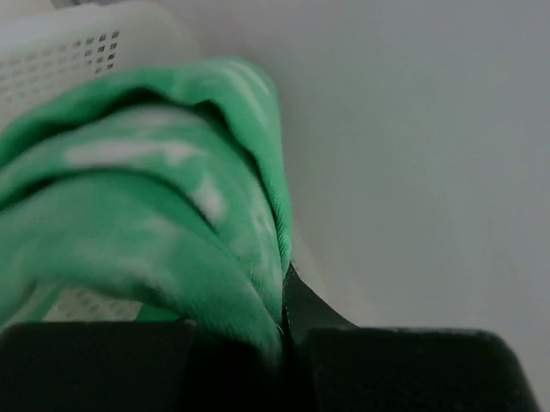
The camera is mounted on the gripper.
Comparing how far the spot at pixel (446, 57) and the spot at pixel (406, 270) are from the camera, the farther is the spot at pixel (406, 270).
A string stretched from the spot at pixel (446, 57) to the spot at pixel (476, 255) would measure 138 millimeters.
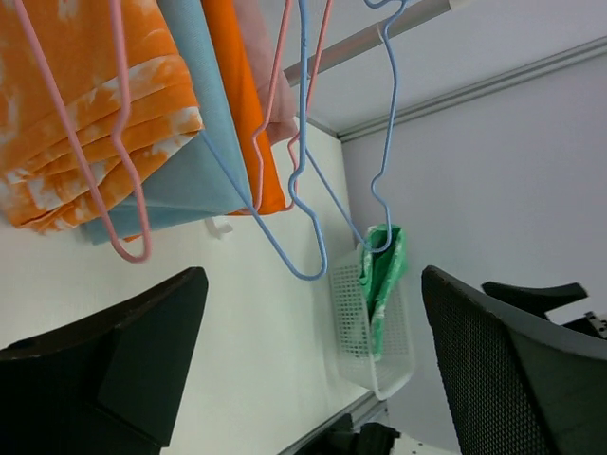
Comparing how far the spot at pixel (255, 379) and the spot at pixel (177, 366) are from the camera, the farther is the spot at pixel (255, 379).
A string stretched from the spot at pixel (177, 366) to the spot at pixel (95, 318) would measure 38 millimeters.
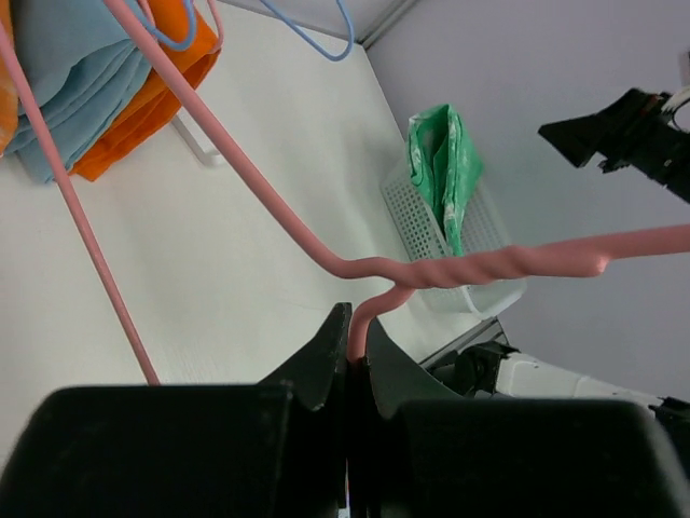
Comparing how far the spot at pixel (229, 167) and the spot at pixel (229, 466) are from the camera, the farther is the spot at pixel (229, 167).
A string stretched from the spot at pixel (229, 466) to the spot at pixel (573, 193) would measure 911 millimeters.
